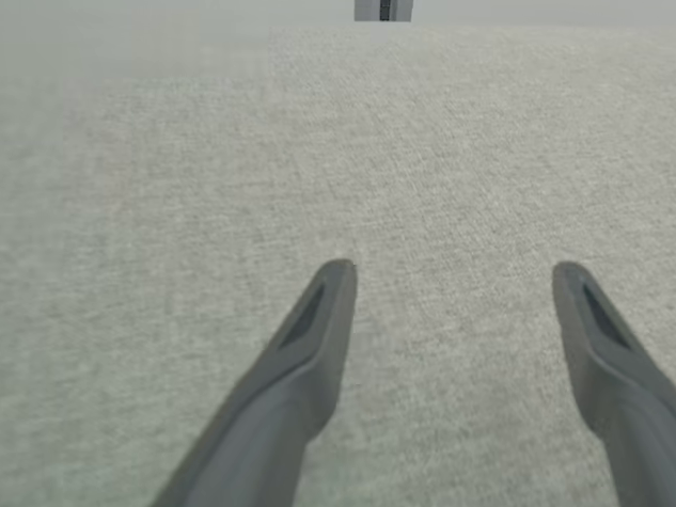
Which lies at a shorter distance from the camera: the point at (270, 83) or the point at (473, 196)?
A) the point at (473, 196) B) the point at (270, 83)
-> A) the point at (473, 196)
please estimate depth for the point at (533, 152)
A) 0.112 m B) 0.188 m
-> B) 0.188 m
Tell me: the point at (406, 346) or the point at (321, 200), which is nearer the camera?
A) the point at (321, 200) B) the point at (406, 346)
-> B) the point at (406, 346)
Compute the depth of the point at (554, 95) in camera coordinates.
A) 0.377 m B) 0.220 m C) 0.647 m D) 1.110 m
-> B) 0.220 m
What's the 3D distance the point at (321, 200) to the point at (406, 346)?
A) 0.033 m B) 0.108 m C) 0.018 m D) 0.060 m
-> D) 0.060 m
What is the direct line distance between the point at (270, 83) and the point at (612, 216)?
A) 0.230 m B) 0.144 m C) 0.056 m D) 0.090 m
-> B) 0.144 m
